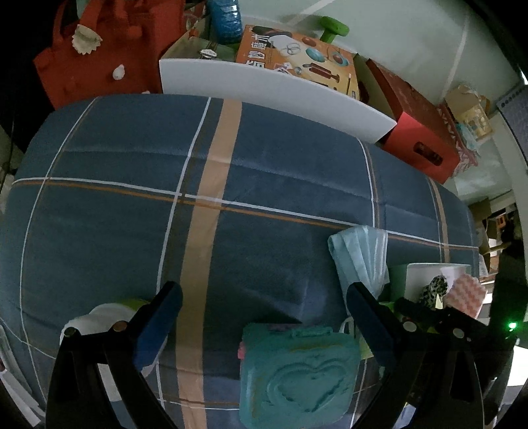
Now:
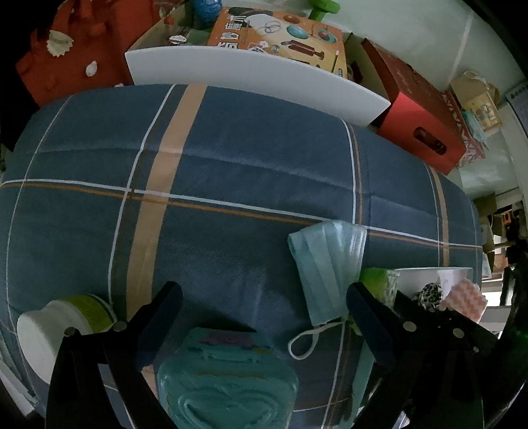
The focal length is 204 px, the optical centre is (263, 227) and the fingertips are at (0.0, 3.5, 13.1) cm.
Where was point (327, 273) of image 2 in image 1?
[361, 269]
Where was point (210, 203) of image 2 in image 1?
[260, 209]
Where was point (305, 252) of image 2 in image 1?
[343, 251]
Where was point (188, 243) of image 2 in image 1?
[242, 245]
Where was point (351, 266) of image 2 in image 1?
[378, 263]
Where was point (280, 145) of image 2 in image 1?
[313, 160]
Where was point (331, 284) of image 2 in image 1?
[364, 278]
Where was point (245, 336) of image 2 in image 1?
[297, 325]
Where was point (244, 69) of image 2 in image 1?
[274, 89]
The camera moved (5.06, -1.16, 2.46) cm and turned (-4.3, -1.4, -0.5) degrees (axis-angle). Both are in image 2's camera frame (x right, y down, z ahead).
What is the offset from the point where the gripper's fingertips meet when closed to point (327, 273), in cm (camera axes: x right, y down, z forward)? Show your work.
In image 1: (361, 269)
Lens distortion: too large to triangulate
Depth: about 16.8 cm
Right of the camera: about 5.6 cm
Down from the camera: about 4.1 cm
From the fingertips = (right, down, depth) - fingertips = (5.6, 4.1, 16.8) - (0.0, 3.5, 13.1) = (5.6, 0.6, 3.7) cm
Would closing now pinch that exact spot? no
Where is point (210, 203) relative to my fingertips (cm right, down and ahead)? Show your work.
In image 1: (260, 209)
Lens distortion: small
Without the rotation = (260, 209) rotated by (4.3, 1.4, 0.5) degrees = (265, 193)
Shift in x = 265 - 210 = 55 px
Pixels from centre = 265 - 263 = 2 px
Depth = (focal length * move right - pixels from centre * move ahead) / shift = (204 * 5.06 - 2 * 2.46) / 55 = (1032.24 - 4.92) / 55 = 1027.32 / 55 = 18.7 cm
Right of the camera: about -5.0 cm
Down from the camera: about -2.3 cm
From the fingertips = (right, down, depth) - fingertips = (-5.0, -2.3, 18.7) - (0.0, 3.5, 13.1) = (-5.0, -5.8, 5.6) cm
Would closing now pinch that exact spot? no
